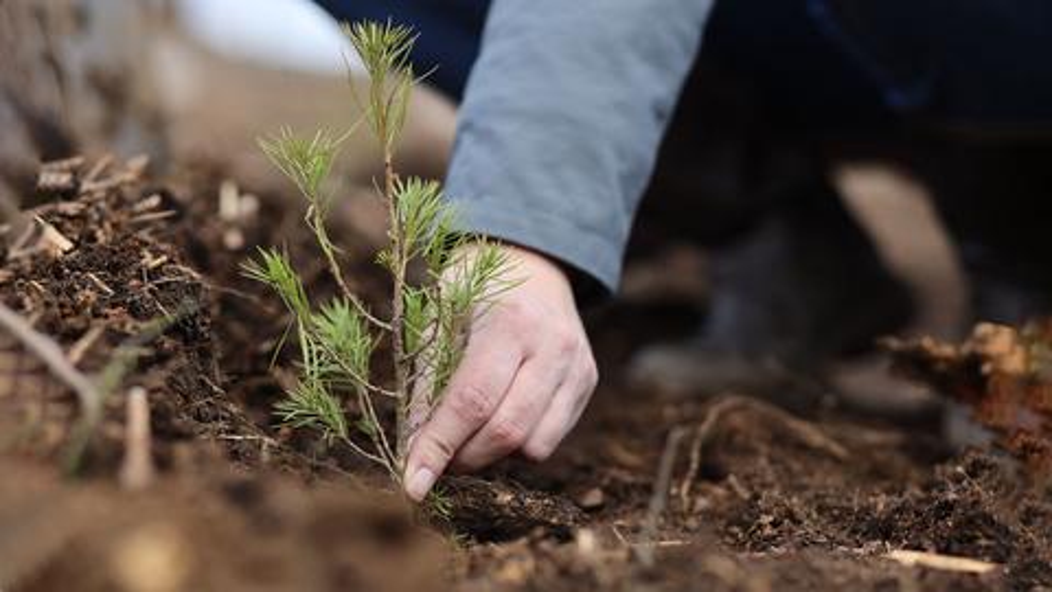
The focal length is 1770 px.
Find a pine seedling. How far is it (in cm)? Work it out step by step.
Pixel: (413, 303)
Endpoints: (378, 461), (386, 23)
Apparent size = sqrt((386 - 378)**2 + (461 - 23)**2) = 438 px
Actual size ~ 21.0 cm
Distance from the camera = focal length * actual size / apparent size = 1770 * 21.0 / 438 = 84.9 cm
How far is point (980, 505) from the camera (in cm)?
87.7
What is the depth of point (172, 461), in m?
0.71
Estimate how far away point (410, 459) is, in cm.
84.4
